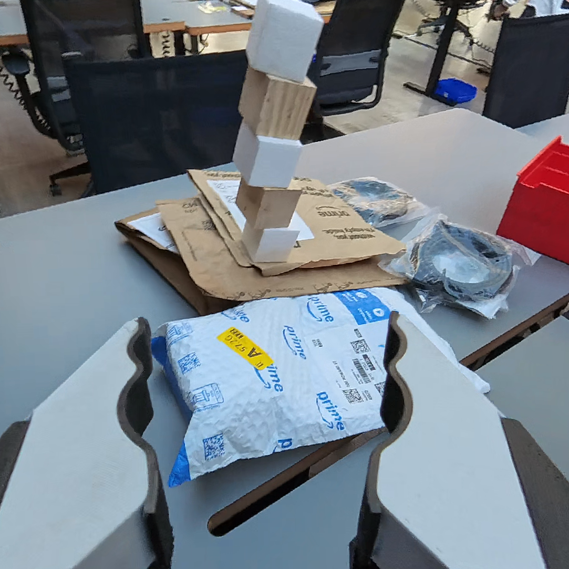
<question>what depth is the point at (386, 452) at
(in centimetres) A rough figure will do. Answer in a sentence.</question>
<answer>The point at (386, 452) has a depth from the camera of 8 cm.</answer>
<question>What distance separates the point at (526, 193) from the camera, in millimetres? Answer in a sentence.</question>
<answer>Along the camera's viewing axis, the point at (526, 193) is 672 mm out.</answer>
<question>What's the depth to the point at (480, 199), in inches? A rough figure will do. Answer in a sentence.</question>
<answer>The distance between the lens and the point at (480, 199) is 33 in.</answer>
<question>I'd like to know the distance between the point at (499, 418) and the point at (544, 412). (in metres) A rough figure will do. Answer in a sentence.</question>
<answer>The distance of the point at (499, 418) from the point at (544, 412) is about 0.46 m.</answer>
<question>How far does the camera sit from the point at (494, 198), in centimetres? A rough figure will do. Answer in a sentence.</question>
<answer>The point at (494, 198) lies at roughly 84 cm from the camera.</answer>
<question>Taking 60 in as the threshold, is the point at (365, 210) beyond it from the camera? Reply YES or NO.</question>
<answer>NO</answer>
